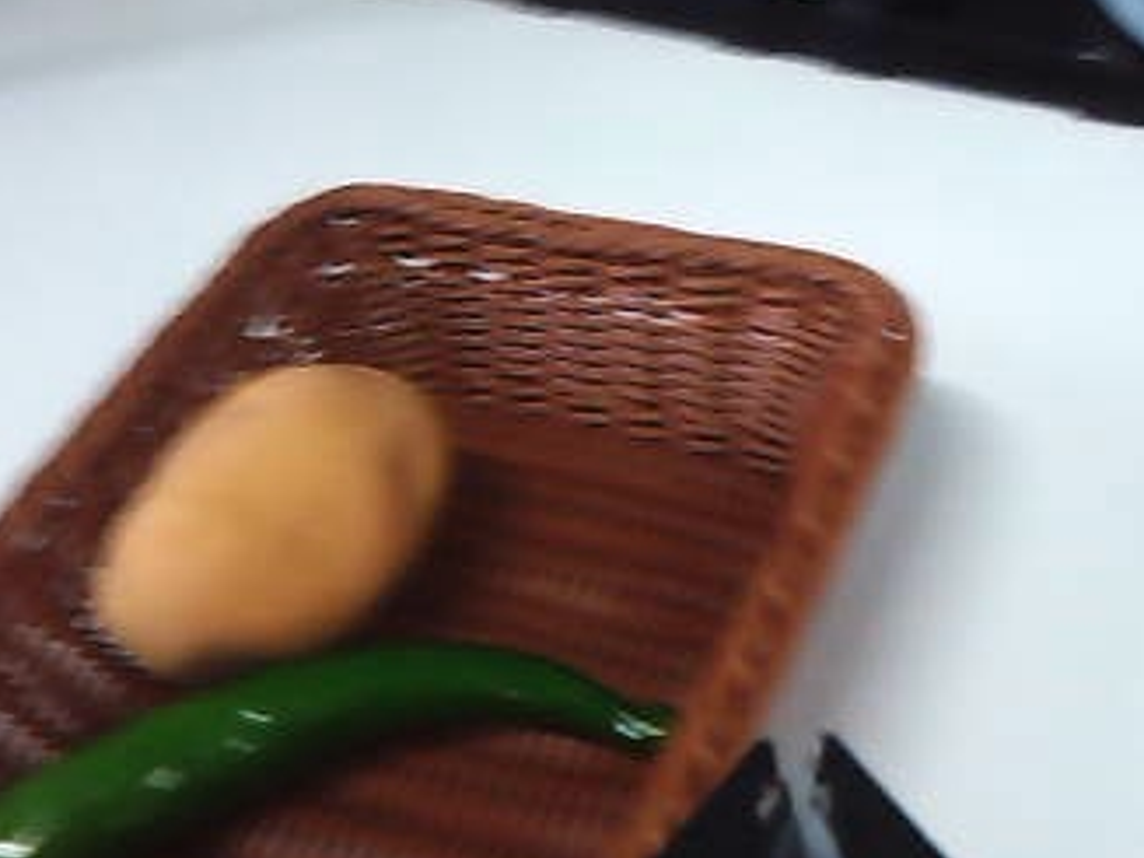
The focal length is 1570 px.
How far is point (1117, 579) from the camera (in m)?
0.419
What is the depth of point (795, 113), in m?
0.580
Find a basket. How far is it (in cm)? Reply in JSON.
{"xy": [673, 404], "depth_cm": 44.0}
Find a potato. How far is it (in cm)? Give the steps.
Pixel: (285, 509)
Edge pixels: (161, 672), (386, 372)
Size in the image = √((386 − 161)² + (672 − 372)²) = 375 px
True size ≈ 8.6 cm
Distance from the camera = focal length × true size ÷ size in the image = 1570 × 8.6 ÷ 375 = 36.0 cm
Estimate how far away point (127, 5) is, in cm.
67.0
